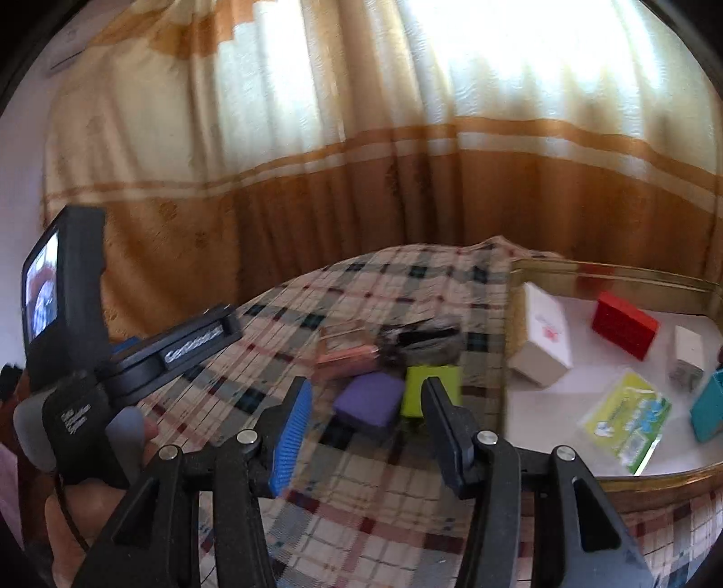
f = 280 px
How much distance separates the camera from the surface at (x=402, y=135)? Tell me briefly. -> Close to 50.3 cm.
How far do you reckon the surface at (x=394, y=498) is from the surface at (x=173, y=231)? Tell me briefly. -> Close to 109.5 cm.
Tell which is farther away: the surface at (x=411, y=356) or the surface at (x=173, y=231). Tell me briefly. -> The surface at (x=173, y=231), by depth.
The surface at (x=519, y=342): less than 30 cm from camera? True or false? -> true
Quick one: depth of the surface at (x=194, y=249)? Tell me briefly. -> The surface at (x=194, y=249) sits about 93.7 cm away.
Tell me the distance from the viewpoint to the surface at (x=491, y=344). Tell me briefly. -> Around 21.5 cm.
